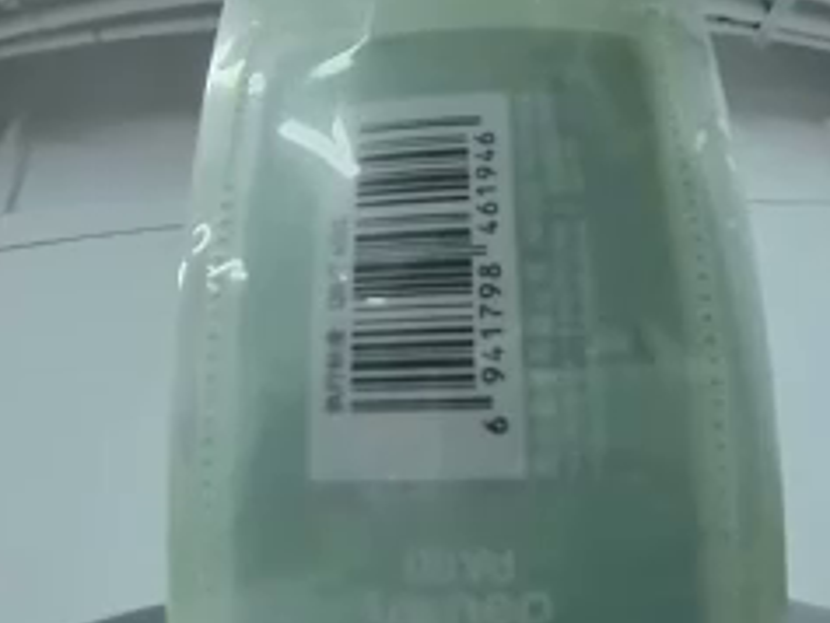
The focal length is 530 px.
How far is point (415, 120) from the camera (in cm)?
7.3
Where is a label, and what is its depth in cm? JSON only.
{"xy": [415, 383], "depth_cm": 6.5}
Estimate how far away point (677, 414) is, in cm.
6.3
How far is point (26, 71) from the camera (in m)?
1.737
